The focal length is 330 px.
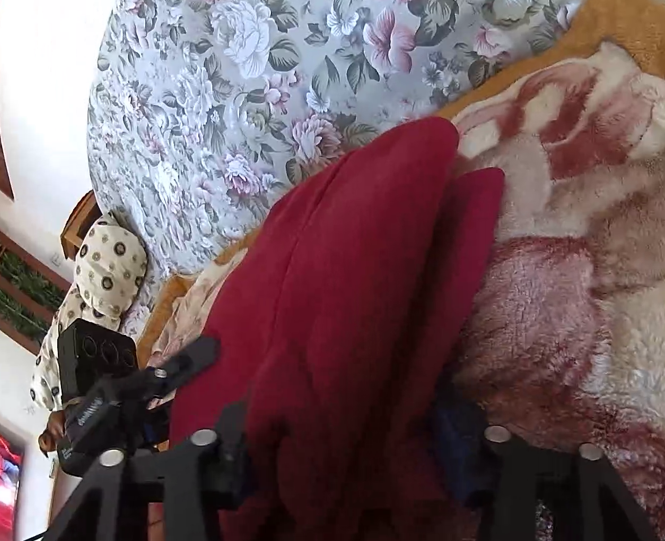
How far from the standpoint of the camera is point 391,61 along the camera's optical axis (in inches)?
10.79

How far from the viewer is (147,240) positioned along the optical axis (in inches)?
30.58

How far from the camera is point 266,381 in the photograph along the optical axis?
0.094 metres

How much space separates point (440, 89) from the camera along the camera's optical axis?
27.4 cm

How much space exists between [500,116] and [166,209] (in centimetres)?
68.6

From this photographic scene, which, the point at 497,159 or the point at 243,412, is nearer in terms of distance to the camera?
the point at 243,412

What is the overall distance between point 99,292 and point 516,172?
87.1cm

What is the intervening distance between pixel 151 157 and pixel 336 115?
46.6 centimetres

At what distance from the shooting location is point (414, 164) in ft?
0.380

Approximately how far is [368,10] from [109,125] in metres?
0.641

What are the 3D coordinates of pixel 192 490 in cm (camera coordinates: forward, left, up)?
(5.5, 3.1, -4.7)

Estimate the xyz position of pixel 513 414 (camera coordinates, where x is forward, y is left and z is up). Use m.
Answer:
(0.081, -0.055, -0.043)

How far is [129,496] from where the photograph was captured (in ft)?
0.173

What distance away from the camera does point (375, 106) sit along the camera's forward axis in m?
0.318

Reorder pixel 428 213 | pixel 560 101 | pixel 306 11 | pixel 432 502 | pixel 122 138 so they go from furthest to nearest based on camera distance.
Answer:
pixel 122 138
pixel 306 11
pixel 560 101
pixel 428 213
pixel 432 502

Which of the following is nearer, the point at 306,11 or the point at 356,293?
the point at 356,293

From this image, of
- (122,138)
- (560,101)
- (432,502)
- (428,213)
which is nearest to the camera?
(432,502)

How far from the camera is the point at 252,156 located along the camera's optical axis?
0.437 m

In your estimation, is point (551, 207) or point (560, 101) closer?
point (551, 207)

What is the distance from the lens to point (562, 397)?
0.236ft

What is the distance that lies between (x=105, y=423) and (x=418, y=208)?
0.663 feet

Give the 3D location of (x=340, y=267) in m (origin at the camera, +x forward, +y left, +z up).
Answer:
(0.105, -0.002, 0.001)

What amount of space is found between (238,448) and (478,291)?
0.332 ft
